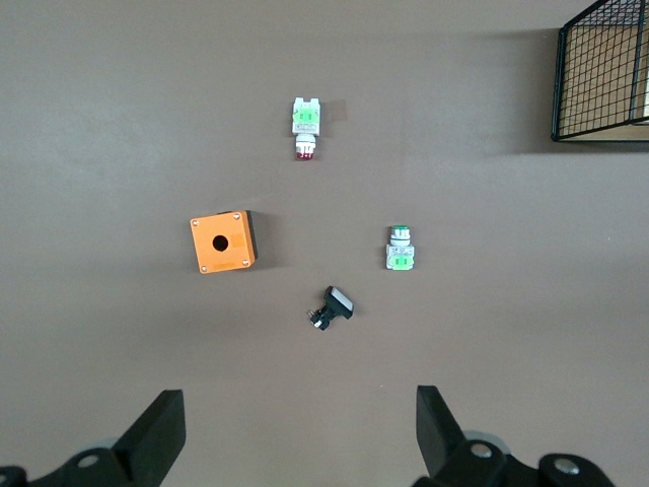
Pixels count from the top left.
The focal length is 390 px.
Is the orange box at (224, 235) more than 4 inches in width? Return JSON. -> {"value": false}
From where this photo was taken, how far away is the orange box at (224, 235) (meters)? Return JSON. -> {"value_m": 0.531}
